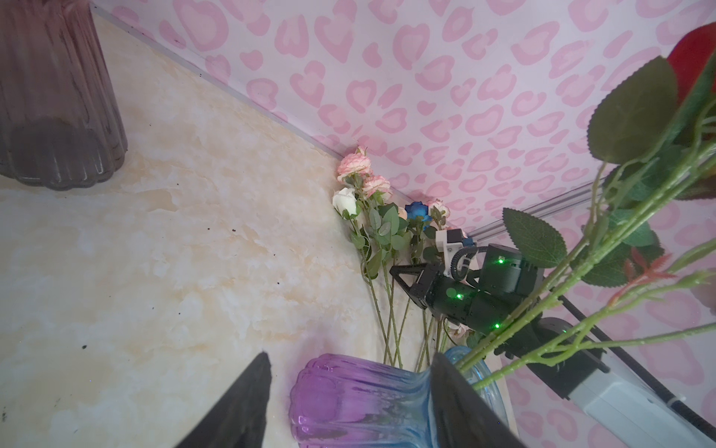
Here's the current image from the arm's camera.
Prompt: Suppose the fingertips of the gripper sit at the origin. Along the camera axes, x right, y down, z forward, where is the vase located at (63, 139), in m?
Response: (-0.245, -0.119, 0.121)

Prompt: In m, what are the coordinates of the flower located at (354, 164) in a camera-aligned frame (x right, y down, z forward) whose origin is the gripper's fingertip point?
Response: (0.013, -0.164, 0.417)

